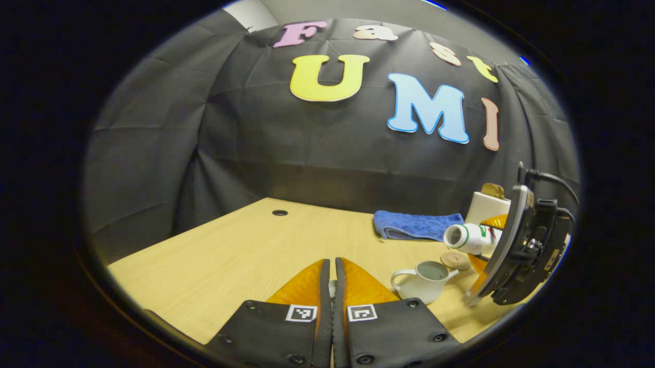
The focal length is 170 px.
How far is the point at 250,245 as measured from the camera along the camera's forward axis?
319mm

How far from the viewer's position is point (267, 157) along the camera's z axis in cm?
65.4

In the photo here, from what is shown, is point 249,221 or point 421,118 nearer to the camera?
point 249,221

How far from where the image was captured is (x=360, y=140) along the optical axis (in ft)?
1.987

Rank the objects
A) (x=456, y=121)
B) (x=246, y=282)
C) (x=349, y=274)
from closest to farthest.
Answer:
(x=349, y=274), (x=246, y=282), (x=456, y=121)

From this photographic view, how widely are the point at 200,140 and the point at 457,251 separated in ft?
3.684

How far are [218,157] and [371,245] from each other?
74.8 centimetres

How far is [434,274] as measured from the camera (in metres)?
0.182

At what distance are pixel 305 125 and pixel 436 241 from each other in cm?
66.7

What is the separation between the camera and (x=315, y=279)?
0.106 meters

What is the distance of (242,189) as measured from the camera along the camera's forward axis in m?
0.709

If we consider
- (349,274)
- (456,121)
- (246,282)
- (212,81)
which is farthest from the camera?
(212,81)

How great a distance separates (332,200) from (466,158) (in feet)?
2.072

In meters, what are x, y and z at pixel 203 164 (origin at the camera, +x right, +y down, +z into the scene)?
(-0.597, -0.111, 0.633)

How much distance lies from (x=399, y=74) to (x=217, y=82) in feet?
2.961

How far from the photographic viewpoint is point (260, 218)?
19.00 inches

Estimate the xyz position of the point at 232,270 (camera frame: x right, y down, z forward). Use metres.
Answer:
(-0.169, 0.173, 0.222)

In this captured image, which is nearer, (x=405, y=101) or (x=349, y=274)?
(x=349, y=274)

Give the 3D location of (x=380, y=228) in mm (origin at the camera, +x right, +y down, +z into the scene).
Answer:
(150, 143, 437)

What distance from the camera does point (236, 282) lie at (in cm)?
19.3

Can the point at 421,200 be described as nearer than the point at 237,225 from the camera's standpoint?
No

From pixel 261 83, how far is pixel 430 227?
3.064 feet

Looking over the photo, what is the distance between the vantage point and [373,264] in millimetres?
300
